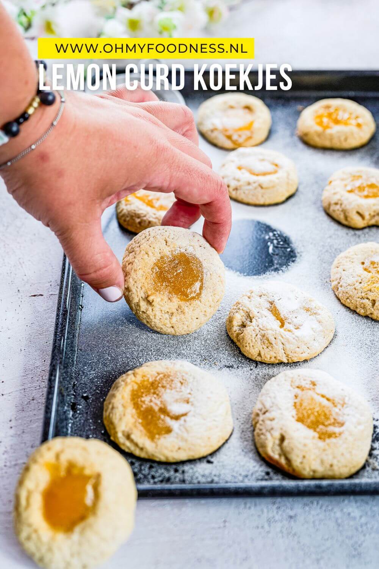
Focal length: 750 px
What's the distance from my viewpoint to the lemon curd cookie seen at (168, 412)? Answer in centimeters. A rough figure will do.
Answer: Somewhere near 37 cm.
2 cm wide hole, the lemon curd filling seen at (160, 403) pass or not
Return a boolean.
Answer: false
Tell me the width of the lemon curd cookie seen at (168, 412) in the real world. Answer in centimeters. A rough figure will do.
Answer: About 6 cm.
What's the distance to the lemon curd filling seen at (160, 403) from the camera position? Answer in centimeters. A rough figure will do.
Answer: Estimated at 37 cm.
